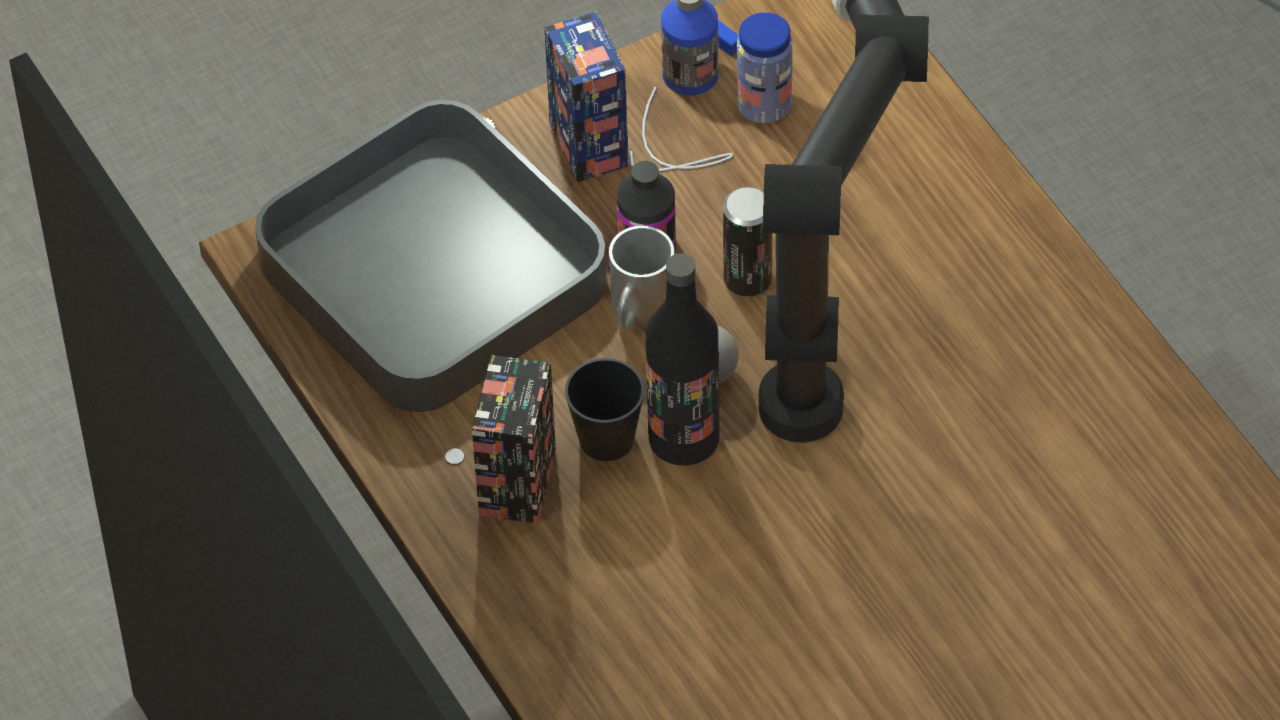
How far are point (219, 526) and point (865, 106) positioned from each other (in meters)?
0.805

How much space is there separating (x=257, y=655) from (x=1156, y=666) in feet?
3.122

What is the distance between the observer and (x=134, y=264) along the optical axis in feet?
15.614

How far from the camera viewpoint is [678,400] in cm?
496.1

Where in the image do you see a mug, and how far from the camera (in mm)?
(638, 274), 5198 mm

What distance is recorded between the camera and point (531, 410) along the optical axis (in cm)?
490.8

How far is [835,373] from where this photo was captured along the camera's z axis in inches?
200.21

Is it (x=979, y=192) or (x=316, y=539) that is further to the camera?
(x=979, y=192)

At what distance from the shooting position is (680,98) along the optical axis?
535.6 centimetres

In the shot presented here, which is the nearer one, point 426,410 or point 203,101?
point 426,410

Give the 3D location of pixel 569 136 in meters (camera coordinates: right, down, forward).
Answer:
(-0.078, -0.247, 5.253)

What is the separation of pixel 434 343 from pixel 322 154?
1.247 meters

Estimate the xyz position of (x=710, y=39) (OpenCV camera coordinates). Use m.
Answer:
(0.078, -0.357, 5.295)

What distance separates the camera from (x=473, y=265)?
5.217 meters

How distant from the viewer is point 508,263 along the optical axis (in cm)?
521.8

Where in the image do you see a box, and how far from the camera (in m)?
(587, 96), 5.174 m

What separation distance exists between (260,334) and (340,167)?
0.701 ft

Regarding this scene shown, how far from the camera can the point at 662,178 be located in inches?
202.92

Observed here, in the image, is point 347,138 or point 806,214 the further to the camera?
point 347,138
